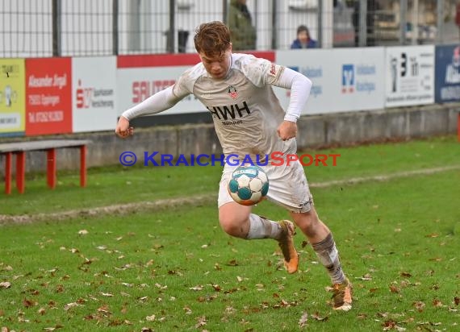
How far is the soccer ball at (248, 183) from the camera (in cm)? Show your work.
Edge pixels: (228, 186), (268, 186)
True span ≈ 28.6 cm
Span in pixels = 268 - 228 = 40 px
Focal length ≈ 2290 px
Depth = focal length * true span / span in pixels = 2290 * 28.6 / 40 = 1637.3 cm
